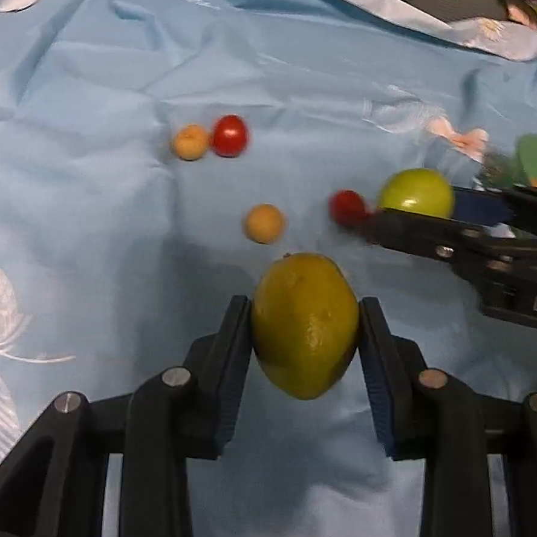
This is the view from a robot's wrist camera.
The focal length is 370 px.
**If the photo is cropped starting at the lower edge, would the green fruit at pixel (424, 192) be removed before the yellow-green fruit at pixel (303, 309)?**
no

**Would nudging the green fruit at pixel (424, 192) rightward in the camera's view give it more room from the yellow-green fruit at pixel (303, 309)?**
yes

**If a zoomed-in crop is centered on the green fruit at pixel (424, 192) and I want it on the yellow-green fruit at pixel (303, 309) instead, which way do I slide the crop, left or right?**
left

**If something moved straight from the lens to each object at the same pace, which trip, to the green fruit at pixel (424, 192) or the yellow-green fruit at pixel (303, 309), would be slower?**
the green fruit

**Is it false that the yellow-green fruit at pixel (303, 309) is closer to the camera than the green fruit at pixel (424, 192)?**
no

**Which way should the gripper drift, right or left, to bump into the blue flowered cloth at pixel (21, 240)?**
left

